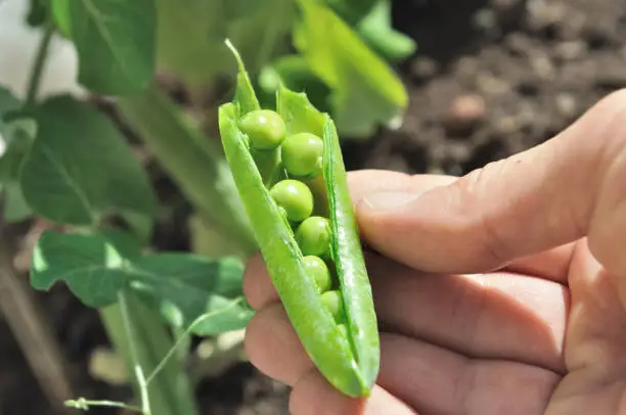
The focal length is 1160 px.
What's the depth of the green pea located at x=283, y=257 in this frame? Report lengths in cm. 25.6 cm
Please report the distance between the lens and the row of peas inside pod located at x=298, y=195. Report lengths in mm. 270 mm
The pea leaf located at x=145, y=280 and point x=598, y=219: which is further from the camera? the pea leaf located at x=145, y=280
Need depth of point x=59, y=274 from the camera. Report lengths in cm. 29.5 cm
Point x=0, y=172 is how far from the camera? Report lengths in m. 0.331 m
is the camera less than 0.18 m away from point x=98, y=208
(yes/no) no
